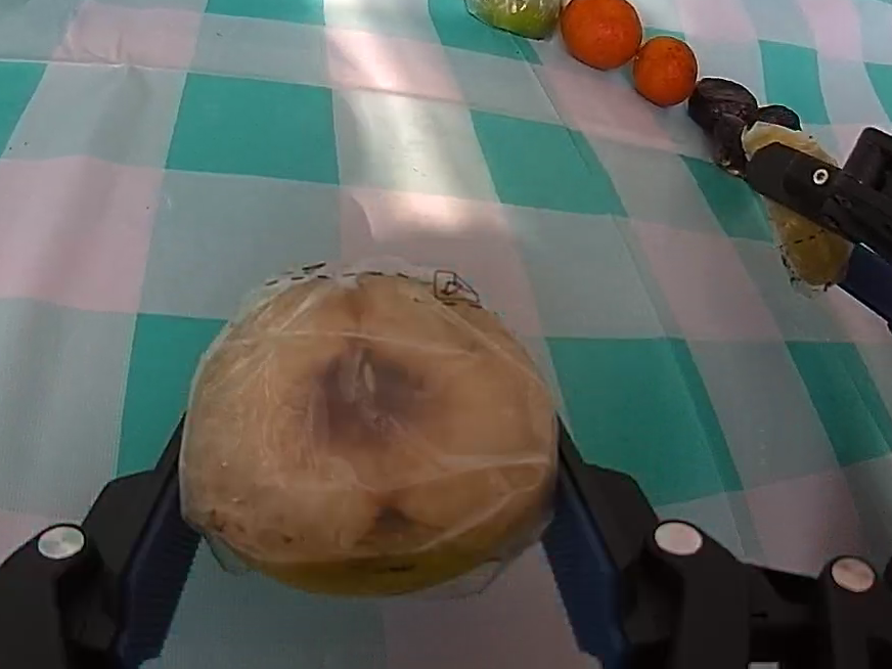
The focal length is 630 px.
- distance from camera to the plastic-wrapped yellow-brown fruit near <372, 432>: 91 millimetres
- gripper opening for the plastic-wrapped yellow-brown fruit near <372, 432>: 59 millimetres
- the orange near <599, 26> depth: 297 millimetres
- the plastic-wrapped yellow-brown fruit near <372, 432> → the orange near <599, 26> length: 280 millimetres
